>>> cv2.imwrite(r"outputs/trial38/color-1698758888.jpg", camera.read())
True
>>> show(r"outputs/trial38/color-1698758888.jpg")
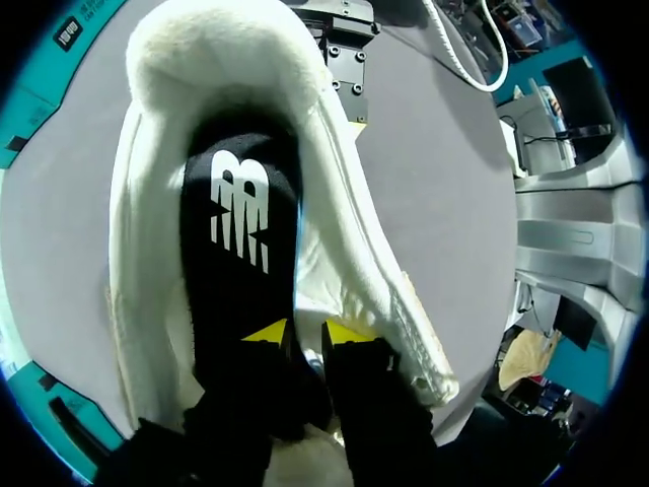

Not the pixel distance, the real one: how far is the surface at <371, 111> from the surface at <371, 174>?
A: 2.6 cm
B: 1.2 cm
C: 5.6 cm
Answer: C
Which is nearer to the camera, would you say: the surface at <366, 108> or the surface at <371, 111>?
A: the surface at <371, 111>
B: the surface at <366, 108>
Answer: B
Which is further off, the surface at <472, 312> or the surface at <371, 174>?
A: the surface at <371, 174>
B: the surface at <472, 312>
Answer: B
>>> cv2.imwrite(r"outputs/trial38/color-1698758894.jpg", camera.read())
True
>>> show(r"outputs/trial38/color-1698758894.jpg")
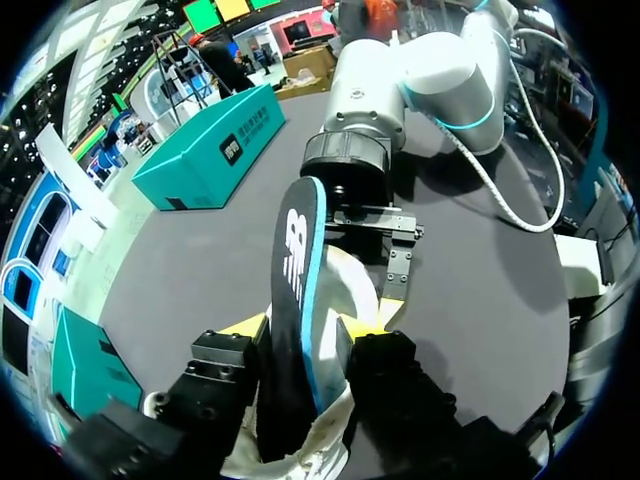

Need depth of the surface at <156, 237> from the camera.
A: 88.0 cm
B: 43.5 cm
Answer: B
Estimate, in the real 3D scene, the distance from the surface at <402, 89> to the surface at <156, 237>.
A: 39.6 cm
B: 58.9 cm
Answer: B
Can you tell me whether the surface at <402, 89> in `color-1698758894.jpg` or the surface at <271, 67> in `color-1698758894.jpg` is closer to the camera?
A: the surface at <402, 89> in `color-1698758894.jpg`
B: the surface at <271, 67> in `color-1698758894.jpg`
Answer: A
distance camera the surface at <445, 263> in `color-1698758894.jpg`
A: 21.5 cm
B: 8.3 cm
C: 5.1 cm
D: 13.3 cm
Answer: A
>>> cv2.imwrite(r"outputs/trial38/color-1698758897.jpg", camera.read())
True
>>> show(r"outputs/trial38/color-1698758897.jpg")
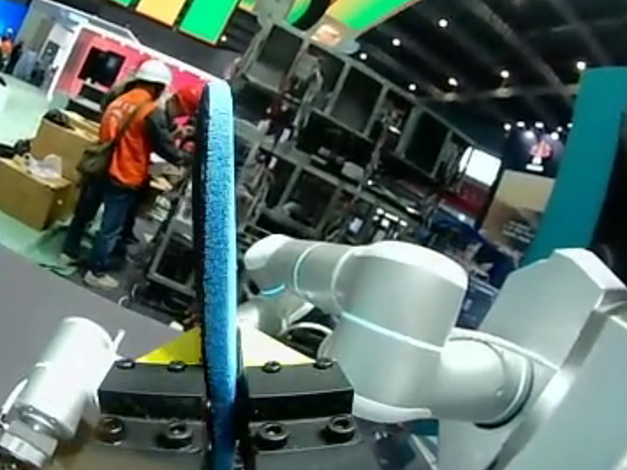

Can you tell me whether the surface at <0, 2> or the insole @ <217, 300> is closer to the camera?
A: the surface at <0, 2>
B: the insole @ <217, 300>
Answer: B
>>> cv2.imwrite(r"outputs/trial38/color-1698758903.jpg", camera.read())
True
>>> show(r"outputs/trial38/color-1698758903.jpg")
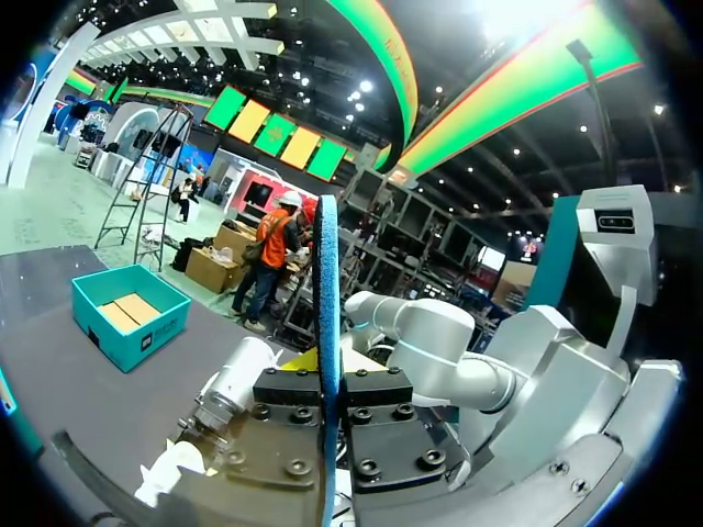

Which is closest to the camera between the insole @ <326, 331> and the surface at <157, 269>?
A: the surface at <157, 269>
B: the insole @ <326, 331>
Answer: B
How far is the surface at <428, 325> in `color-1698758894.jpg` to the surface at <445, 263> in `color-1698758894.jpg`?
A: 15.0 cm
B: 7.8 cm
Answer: B
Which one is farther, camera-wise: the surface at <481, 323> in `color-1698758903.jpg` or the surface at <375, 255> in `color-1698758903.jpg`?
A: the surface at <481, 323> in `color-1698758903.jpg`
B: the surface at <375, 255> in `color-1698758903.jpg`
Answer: A
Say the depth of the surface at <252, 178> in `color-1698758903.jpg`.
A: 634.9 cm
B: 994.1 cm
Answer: A
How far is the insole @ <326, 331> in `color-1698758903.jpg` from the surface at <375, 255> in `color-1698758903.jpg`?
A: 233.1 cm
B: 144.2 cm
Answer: A
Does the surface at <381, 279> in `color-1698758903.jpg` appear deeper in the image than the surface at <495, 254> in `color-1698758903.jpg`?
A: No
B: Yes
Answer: A
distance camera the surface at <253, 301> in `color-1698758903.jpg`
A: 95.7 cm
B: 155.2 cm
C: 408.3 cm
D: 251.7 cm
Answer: D
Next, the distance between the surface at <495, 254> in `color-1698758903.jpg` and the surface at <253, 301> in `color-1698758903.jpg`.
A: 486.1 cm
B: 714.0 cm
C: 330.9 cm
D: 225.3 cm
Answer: B
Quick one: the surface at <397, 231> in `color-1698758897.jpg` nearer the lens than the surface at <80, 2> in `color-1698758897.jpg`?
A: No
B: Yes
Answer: B
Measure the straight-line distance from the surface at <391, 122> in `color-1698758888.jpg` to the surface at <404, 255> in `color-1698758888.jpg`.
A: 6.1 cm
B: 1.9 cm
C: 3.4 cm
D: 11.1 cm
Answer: D
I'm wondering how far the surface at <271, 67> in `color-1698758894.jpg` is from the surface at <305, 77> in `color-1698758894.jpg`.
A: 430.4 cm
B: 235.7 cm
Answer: A
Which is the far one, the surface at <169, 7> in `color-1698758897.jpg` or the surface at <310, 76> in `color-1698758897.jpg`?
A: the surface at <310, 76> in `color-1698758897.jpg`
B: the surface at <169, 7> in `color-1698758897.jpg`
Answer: B
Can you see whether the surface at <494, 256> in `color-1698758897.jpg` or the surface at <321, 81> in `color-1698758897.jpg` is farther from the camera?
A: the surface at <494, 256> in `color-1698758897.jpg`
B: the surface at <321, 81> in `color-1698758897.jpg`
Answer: A
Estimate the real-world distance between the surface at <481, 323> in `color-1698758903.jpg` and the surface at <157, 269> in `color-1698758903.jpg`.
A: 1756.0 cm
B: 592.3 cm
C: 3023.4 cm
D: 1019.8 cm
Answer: B
